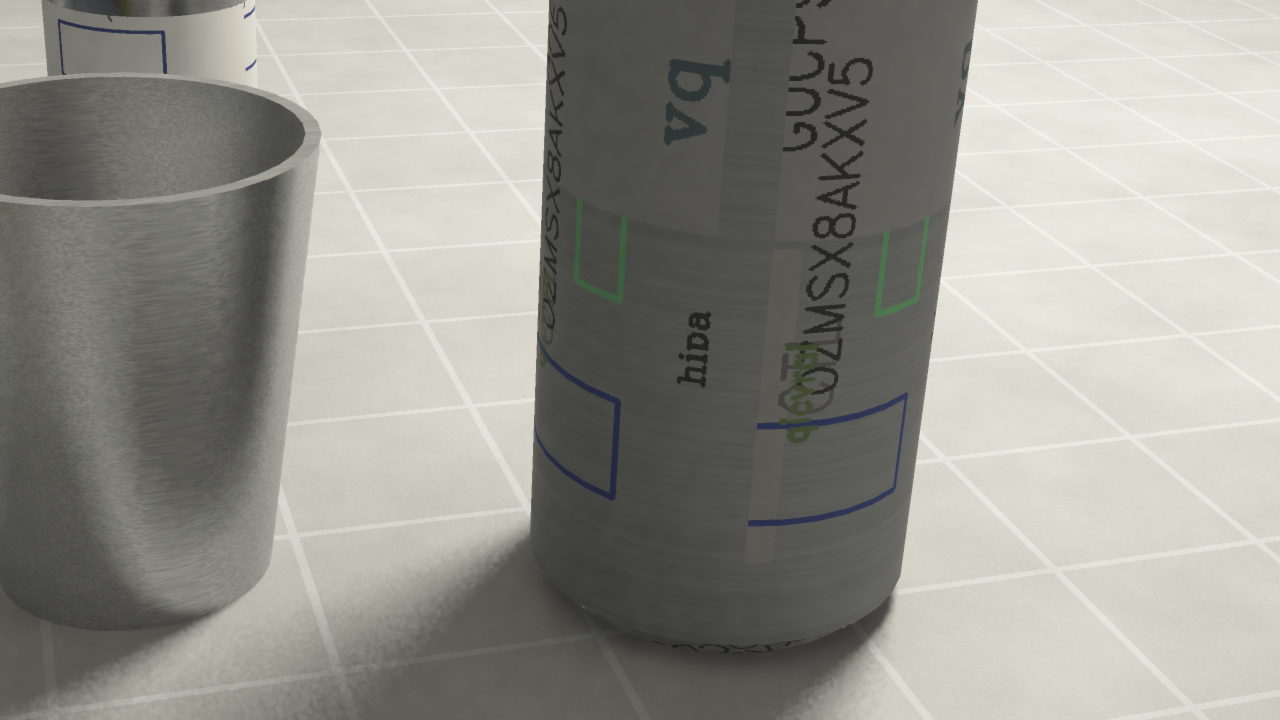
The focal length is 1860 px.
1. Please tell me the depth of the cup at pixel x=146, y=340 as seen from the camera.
327mm
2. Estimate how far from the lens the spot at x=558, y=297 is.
349mm
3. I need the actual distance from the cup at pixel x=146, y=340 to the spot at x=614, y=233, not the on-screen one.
85mm
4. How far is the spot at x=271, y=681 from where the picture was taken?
348mm
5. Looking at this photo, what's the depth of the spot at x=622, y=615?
360mm
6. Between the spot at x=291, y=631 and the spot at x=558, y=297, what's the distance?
85mm
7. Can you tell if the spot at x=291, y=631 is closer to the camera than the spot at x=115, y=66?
yes
